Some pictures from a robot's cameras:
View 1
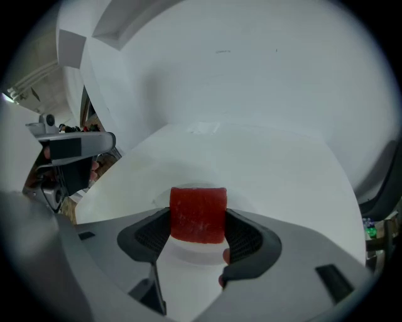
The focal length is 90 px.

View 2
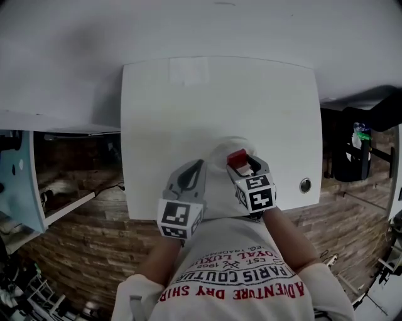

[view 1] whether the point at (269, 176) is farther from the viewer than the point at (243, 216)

yes

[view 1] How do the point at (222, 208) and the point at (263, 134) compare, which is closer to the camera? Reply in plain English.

In the depth comparison of the point at (222, 208) and the point at (263, 134), the closer one is the point at (222, 208).

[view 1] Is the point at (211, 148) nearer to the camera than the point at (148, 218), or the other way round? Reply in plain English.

Checking the point at (148, 218) against the point at (211, 148), the one with less depth is the point at (148, 218).

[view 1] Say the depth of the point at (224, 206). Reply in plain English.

The z-distance from the camera to the point at (224, 206) is 3.9 inches.

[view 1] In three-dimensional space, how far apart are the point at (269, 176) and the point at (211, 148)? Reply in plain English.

The distance of the point at (269, 176) from the point at (211, 148) is about 6.7 inches.

